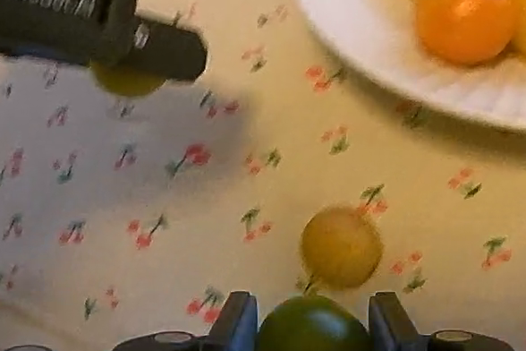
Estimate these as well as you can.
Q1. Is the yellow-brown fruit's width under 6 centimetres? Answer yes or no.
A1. Yes.

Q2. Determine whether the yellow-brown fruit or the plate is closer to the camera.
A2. The yellow-brown fruit.

